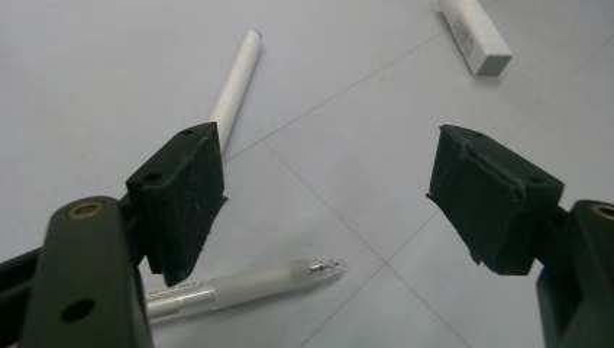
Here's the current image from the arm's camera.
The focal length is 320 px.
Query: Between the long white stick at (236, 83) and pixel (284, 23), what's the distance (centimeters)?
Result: 8.6
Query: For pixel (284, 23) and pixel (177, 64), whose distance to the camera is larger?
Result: pixel (284, 23)
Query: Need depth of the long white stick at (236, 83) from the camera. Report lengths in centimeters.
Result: 19.1
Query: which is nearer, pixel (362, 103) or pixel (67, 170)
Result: pixel (67, 170)
